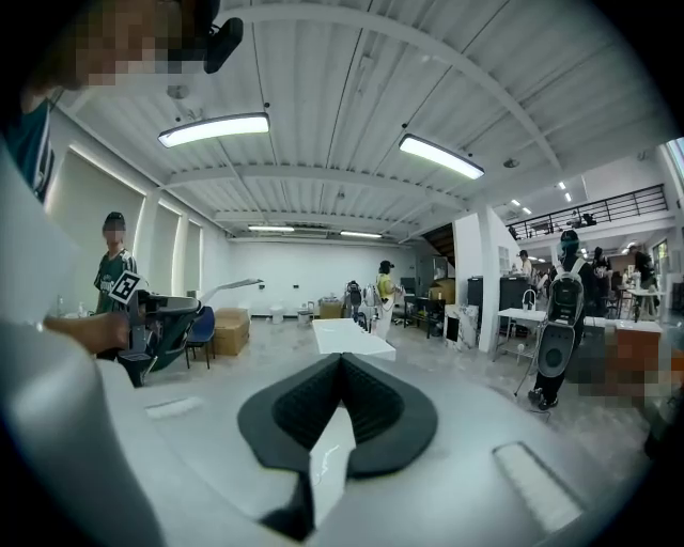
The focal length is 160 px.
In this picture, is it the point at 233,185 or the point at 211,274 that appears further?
the point at 211,274

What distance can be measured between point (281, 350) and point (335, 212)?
10.225 ft

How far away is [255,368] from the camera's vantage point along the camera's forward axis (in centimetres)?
190.9

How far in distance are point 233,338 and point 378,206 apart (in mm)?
3710

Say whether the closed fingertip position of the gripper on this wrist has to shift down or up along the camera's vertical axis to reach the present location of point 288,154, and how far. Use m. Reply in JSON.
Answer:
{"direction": "up", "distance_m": 1.578}

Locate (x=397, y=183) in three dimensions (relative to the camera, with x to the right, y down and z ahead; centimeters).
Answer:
(86.3, -142.8, 234.6)

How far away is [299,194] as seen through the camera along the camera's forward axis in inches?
112.23

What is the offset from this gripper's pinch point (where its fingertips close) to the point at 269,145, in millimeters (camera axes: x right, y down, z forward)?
(-886, -1588, 1467)

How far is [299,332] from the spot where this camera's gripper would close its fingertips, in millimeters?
3862

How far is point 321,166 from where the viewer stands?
2.05 meters

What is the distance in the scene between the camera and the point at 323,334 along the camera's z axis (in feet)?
6.37

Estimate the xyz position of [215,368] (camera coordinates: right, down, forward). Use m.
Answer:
(-1.769, 1.332, 1.693)

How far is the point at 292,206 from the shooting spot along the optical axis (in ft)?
10.88

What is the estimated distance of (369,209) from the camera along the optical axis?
3.51m

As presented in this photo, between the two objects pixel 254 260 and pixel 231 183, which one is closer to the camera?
pixel 231 183

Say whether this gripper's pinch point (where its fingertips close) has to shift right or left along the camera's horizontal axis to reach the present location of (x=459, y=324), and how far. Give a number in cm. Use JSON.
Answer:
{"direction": "right", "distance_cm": 200.0}

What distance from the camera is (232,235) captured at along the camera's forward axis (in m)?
4.36

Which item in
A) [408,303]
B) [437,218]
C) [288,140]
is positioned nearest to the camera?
[288,140]

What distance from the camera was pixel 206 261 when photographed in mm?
3384

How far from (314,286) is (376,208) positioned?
2805mm

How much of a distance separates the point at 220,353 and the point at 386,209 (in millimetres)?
4244

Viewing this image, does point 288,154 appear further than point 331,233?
No

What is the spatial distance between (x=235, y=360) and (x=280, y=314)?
7.753ft

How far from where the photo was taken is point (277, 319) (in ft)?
14.17

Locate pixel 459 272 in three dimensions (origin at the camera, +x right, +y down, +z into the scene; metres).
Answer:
(2.544, 0.024, 3.122)

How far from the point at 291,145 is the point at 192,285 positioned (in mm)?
3652

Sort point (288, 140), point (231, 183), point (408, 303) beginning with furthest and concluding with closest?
point (408, 303) > point (231, 183) > point (288, 140)
